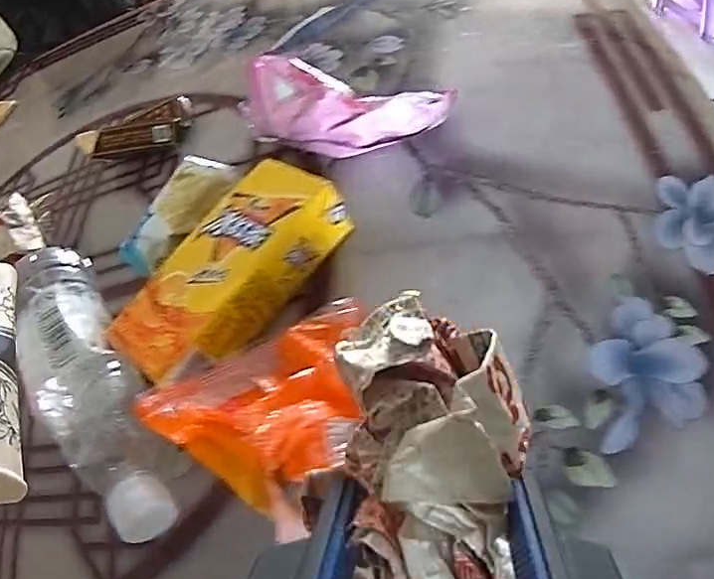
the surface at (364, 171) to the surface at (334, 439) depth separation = 15.6 centimetres
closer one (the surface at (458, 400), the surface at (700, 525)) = the surface at (458, 400)
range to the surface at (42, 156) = 52.1 centimetres
